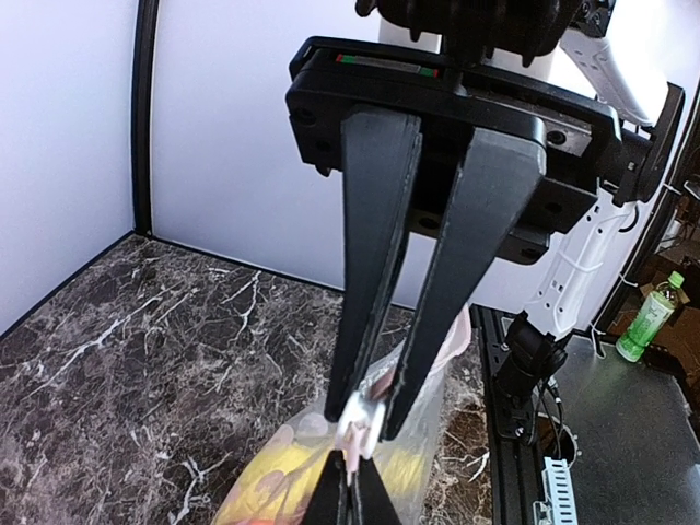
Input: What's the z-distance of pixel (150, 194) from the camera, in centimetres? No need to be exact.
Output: Around 73 centimetres.
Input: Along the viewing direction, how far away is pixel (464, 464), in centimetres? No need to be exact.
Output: 40 centimetres.
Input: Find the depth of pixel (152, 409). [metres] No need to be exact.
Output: Looks like 0.39 metres.
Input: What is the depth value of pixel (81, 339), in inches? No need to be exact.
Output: The camera is 17 inches from pixel (81, 339).
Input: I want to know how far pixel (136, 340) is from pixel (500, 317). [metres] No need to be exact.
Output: Just about 0.64 metres.
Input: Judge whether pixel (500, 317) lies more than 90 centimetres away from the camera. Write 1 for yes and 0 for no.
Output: 0
